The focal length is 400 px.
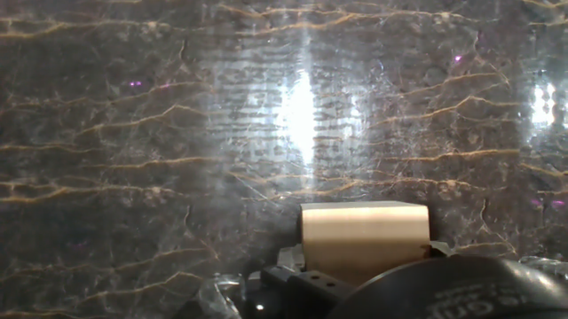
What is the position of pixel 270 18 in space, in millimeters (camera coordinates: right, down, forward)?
(-17, -128, 357)

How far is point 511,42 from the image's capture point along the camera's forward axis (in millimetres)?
354

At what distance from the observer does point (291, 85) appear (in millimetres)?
356

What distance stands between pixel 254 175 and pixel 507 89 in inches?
9.21

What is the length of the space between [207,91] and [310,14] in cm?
11.4

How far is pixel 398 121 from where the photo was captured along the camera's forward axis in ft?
1.16

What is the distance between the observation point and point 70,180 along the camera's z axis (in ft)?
1.17

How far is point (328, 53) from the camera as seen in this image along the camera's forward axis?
1.167 feet

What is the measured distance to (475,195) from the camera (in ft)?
1.15

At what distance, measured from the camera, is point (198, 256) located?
1.160ft

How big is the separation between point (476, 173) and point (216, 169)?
0.744 ft

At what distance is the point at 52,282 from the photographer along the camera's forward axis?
1.164 feet

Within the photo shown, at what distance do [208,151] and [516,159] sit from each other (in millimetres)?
269

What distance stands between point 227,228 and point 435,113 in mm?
208

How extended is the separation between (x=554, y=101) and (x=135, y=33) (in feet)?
1.23

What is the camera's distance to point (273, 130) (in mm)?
355

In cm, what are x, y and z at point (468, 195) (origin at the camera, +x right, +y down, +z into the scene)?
(15.5, 2.9, 35.1)

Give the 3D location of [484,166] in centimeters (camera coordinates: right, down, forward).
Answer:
(16.9, 0.3, 35.1)
